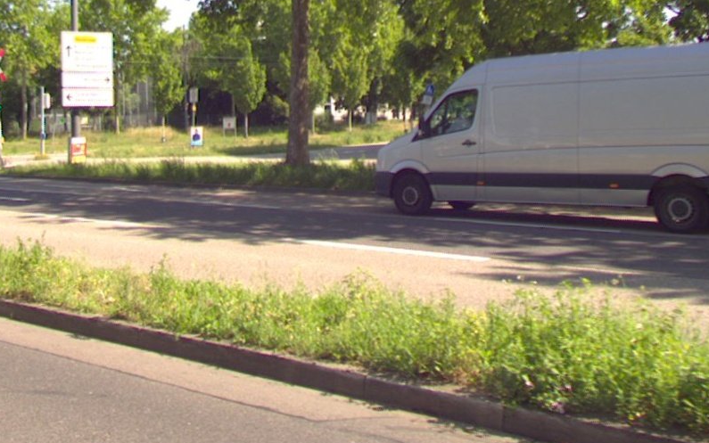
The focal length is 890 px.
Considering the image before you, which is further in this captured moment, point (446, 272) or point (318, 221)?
point (318, 221)

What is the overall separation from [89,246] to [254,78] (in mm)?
55119

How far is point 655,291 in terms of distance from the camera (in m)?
9.20

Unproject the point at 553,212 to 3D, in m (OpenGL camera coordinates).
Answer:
(2.95, 0.16, -13.96)

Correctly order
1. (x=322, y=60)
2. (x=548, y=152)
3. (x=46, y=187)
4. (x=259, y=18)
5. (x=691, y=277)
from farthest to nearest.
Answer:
(x=322, y=60) → (x=46, y=187) → (x=259, y=18) → (x=548, y=152) → (x=691, y=277)

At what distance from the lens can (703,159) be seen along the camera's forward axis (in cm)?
1265

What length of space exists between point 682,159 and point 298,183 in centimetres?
1057

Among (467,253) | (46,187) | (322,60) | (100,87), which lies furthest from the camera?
(322,60)

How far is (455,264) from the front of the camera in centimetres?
1089

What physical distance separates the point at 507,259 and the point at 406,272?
1666 mm

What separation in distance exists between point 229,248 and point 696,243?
638cm

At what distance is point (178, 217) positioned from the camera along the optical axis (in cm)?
1710

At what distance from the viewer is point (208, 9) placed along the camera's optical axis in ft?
92.0

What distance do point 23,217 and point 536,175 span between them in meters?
9.93

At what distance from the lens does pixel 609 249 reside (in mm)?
12500

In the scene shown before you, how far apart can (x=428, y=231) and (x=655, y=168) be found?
138 inches

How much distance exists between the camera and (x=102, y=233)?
14.0 meters

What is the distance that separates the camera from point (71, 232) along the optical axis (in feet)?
46.8

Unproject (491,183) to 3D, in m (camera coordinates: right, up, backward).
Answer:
(2.11, 0.61, -14.39)

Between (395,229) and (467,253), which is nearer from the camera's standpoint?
(467,253)

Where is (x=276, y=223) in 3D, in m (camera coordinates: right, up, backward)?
(-1.43, -0.03, -15.82)

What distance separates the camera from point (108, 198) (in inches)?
895

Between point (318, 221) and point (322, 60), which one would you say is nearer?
point (318, 221)
